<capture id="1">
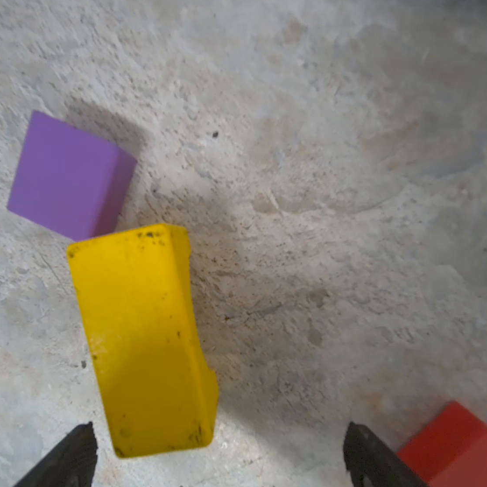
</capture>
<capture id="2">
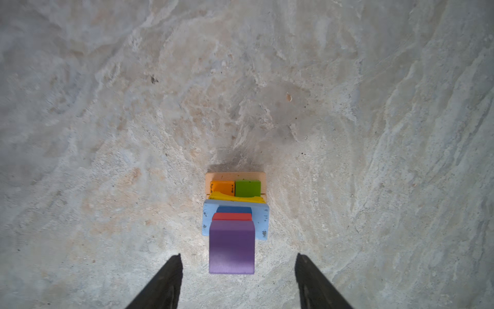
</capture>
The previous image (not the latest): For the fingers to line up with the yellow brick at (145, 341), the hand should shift 1.8cm left.
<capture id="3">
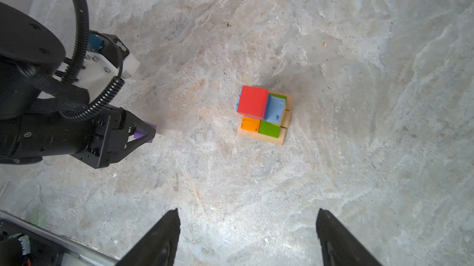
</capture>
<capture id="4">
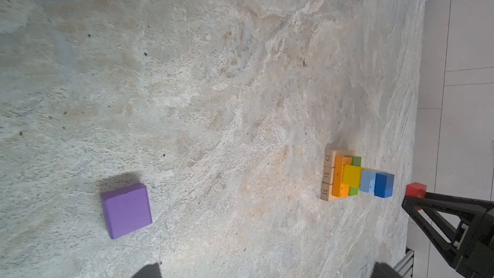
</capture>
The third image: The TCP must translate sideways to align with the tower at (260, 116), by 1.7cm right.
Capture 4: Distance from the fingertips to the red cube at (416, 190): 29.0cm.
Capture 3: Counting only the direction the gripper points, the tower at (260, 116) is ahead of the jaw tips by 11.7cm.
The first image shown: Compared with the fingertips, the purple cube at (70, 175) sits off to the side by 4.3cm left.
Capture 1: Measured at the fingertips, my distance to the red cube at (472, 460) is 7.8cm.
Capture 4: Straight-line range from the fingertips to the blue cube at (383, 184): 29.8cm.
